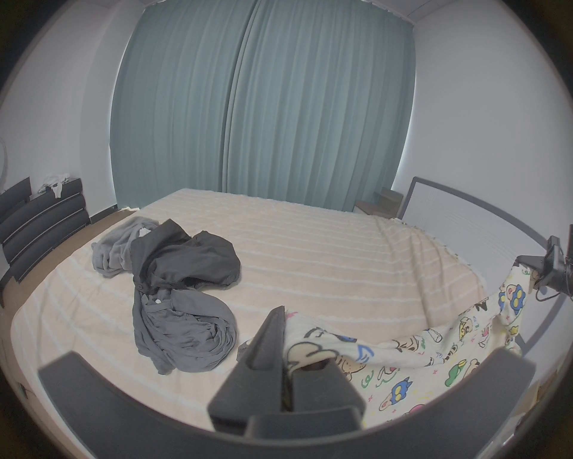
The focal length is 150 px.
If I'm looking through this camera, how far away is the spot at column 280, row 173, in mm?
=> 1390mm.
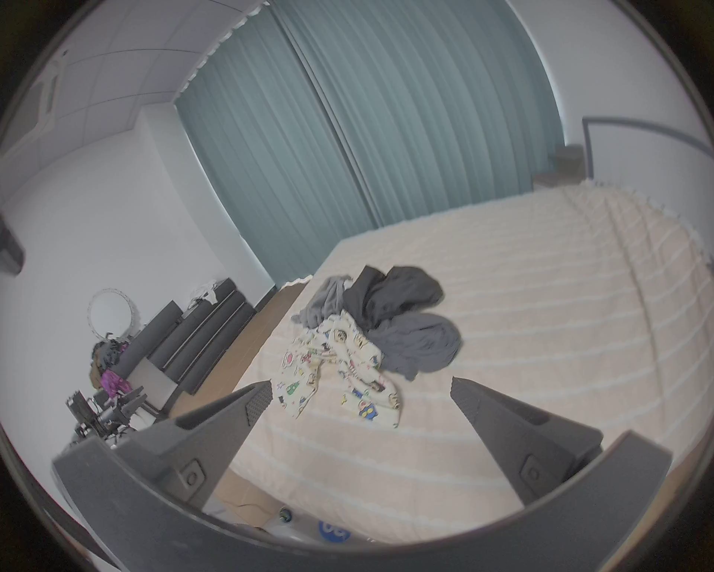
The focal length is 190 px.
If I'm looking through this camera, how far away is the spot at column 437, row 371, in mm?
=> 382mm.
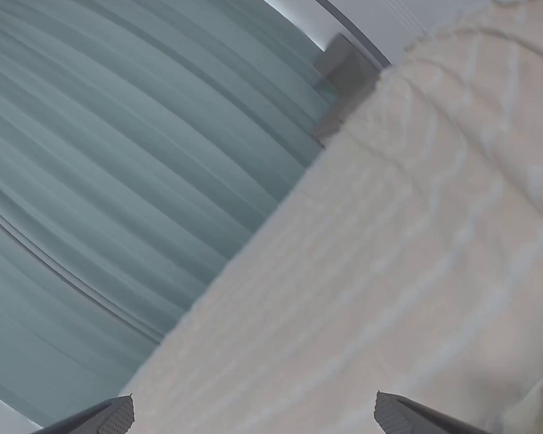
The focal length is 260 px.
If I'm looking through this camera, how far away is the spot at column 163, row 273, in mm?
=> 1260mm.
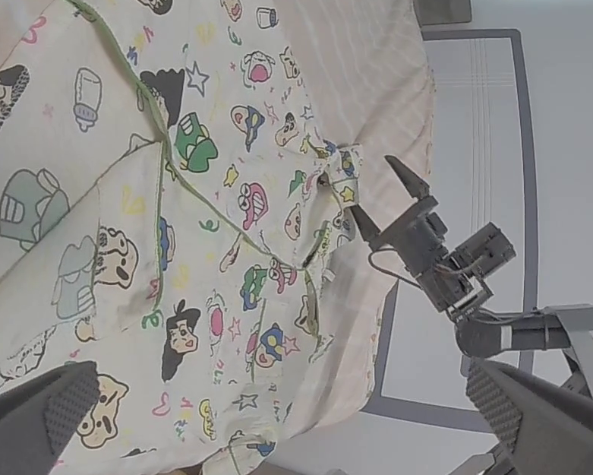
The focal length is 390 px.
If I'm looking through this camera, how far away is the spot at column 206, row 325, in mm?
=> 342mm.
